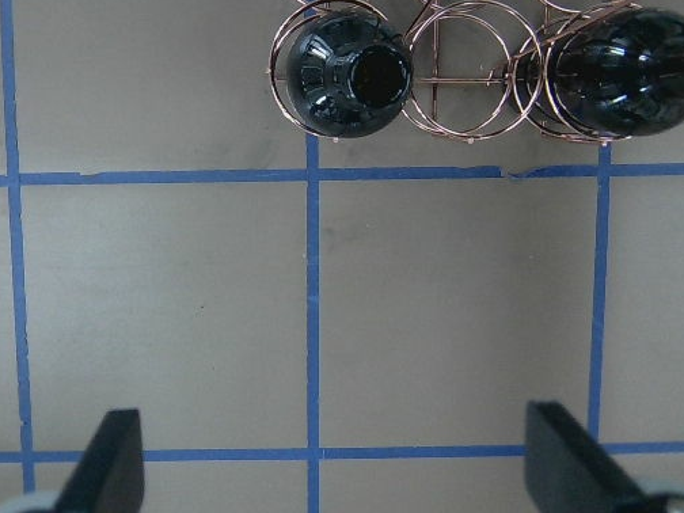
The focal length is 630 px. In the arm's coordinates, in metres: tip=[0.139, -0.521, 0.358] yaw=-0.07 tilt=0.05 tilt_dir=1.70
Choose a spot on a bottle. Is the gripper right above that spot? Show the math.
Bottle: at (350, 61)
Going straight down, the gripper lands at: (303, 241)
Error right in the picture ≈ 0.016 m
Error up in the picture ≈ 0.105 m
Picture right, in the arm's axes = (cos(yaw), sin(yaw)) = (cos(-0.07), sin(-0.07)) = (0.998, -0.070)
Picture up, in the arm's axes = (-sin(yaw), cos(yaw)) = (0.070, 0.998)
Move = error right × picture right + error up × picture up = 0.016 × (0.998, -0.070) + 0.105 × (0.070, 0.998) = (0.023, 0.104) m
Target = tip + move = (0.139, -0.521) + (0.023, 0.104) = (0.162, -0.417) m
Length of the move = √(0.023² + 0.104²) = 0.107 m
Lined up (within 0.02 m)? 0.107 ≥ 0.02, so no
